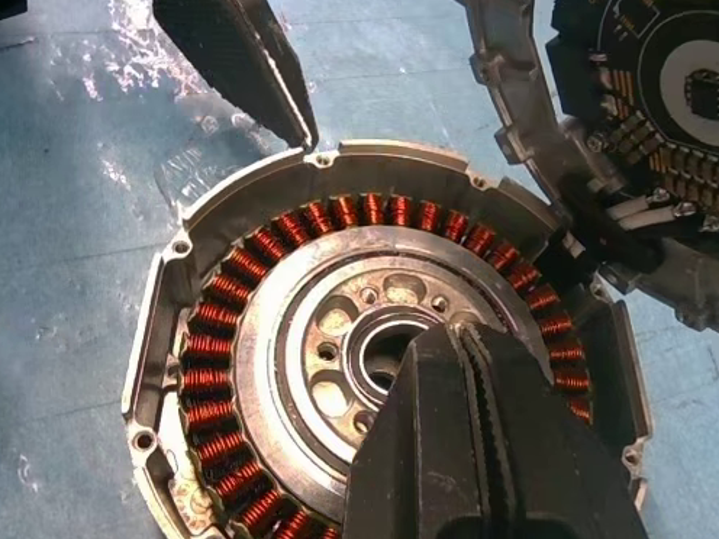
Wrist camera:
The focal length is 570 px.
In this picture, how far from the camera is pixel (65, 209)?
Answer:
About 135 millimeters
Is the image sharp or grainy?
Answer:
Somewhat grainy and soft.
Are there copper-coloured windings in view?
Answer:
Yes, arranged in a ring.
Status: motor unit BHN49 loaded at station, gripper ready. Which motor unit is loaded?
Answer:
The loaded motor unit is BHN49.
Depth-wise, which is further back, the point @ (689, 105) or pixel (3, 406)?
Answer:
Pixel (3, 406)
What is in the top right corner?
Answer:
It is a dark circuit board with a pale ring, in a grey metal housing.
